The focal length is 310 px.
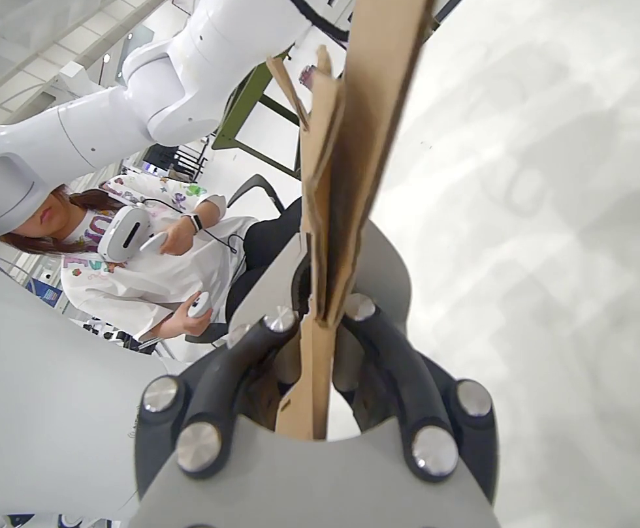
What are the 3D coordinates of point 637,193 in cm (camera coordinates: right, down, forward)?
(21.8, -4.7, 18.9)

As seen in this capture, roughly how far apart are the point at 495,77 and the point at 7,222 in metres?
0.658

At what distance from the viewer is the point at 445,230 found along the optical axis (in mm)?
333

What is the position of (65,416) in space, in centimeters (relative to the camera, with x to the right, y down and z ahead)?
(-28.1, 16.9, 34.9)

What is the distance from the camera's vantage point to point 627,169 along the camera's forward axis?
0.196 m

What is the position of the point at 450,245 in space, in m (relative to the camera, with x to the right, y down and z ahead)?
(0.136, -0.021, 0.321)

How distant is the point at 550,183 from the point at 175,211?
95.2cm

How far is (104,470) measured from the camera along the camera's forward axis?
0.382m

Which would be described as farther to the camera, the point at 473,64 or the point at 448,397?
the point at 473,64

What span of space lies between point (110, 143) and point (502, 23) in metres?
0.529

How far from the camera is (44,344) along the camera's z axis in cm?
34.4

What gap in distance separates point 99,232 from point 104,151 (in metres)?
0.533

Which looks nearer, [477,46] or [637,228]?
[637,228]

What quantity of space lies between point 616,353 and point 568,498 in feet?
0.312

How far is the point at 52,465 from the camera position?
0.340 m

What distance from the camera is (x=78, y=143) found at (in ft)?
1.282

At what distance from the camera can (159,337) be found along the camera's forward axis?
0.894 m

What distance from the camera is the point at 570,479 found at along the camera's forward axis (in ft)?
0.618

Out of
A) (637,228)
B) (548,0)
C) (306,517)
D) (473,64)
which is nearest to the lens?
(306,517)

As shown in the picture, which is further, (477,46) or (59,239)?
(59,239)

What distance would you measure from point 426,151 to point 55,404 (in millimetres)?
524

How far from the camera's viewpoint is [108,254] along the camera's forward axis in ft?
2.628

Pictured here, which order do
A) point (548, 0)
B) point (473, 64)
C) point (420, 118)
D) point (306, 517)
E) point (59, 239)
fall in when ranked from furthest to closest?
point (59, 239)
point (420, 118)
point (473, 64)
point (548, 0)
point (306, 517)
